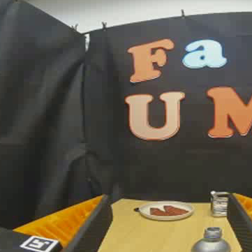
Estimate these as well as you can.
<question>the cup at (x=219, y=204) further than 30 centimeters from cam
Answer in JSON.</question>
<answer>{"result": true}</answer>
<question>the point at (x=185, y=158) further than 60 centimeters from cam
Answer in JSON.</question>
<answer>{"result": true}</answer>
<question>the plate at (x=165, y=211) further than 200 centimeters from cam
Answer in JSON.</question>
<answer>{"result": false}</answer>
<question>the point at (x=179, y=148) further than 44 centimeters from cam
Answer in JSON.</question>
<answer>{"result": true}</answer>
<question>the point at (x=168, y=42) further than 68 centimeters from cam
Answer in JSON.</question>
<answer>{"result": true}</answer>
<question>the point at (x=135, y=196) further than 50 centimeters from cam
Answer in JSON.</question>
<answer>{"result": true}</answer>
